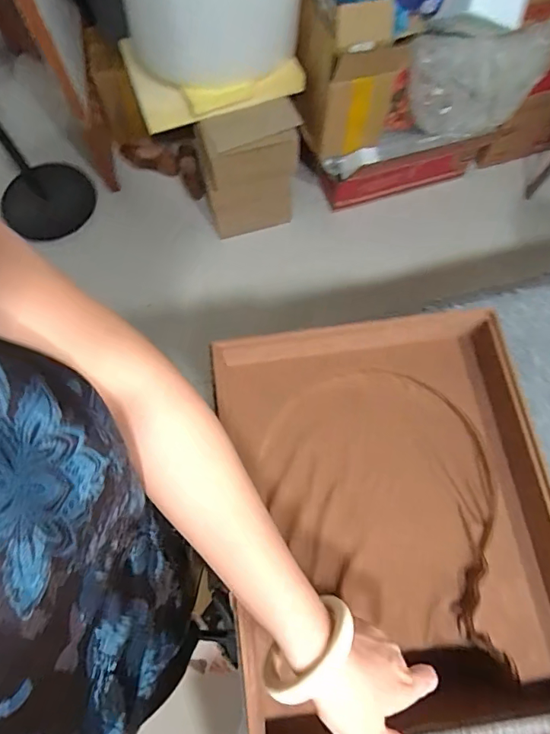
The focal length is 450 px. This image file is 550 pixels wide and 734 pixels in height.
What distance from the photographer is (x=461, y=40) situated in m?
1.05

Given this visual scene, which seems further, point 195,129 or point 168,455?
point 195,129

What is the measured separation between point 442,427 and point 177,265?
150.5 cm

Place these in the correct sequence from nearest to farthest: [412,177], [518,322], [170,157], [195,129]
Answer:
[518,322], [195,129], [412,177], [170,157]

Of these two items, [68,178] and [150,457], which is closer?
[150,457]

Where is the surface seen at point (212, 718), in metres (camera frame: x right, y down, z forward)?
(-0.171, 0.951, 1.197)

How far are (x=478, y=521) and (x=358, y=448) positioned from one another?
163 millimetres

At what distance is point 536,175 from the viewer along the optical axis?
5.290 ft

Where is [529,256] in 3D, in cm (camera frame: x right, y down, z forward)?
(79.4, -34.3, 141.3)

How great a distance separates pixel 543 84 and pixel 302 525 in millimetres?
1493

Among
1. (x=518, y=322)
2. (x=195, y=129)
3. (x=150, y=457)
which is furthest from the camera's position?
(x=195, y=129)

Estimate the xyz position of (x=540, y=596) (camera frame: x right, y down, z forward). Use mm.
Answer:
(293, 255, 493)

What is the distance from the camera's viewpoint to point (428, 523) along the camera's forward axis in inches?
21.04

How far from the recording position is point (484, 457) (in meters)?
0.56

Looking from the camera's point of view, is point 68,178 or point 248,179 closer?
point 248,179

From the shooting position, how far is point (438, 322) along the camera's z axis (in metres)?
0.54

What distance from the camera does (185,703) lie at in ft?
4.03

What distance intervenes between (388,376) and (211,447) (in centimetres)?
32.5

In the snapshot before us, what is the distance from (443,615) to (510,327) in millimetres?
424

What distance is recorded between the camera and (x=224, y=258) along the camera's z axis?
1792mm

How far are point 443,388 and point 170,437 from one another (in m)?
0.39

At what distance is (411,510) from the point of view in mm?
539

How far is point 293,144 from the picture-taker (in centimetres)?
120.0
